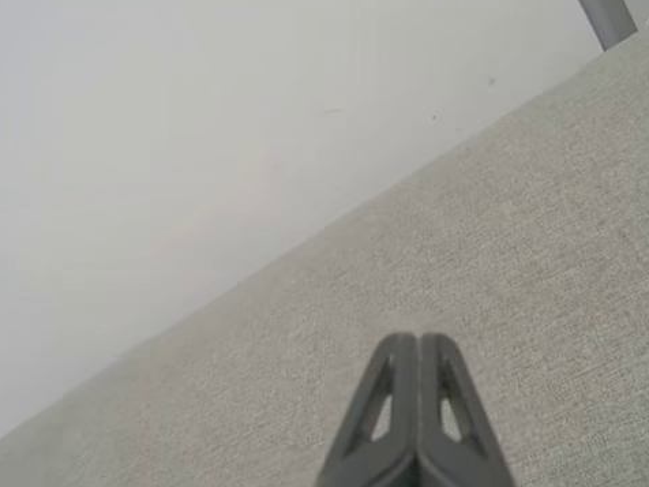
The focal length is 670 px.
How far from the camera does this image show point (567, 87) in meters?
0.40

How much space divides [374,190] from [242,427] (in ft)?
1.35

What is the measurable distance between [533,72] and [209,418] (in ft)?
1.47

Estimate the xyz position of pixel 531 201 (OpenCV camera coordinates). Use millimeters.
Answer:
(98, -20, 310)

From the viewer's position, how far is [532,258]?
0.908 ft

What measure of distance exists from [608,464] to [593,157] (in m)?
0.17

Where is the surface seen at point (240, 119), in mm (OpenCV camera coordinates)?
(-78, -118, 671)

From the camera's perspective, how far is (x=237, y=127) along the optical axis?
676mm

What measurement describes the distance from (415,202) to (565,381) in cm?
20.1

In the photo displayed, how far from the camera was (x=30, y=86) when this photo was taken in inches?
26.39

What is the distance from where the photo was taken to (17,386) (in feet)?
2.83

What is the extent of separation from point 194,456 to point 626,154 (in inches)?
9.87

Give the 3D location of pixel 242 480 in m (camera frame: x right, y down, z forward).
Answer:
(-0.036, 0.104, 0.295)

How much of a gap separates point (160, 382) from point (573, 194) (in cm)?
27.9

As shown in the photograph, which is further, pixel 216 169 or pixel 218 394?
pixel 216 169

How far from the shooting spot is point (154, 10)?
2.055 ft

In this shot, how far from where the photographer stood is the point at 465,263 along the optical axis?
1.008 feet

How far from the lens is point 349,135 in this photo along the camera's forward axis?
2.202 ft

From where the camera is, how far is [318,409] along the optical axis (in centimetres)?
29.7

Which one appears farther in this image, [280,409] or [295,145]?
[295,145]

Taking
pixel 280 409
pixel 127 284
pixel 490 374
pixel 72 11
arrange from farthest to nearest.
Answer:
pixel 127 284 → pixel 72 11 → pixel 280 409 → pixel 490 374

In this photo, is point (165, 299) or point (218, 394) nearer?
point (218, 394)

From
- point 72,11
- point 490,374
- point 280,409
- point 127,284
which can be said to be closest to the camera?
point 490,374
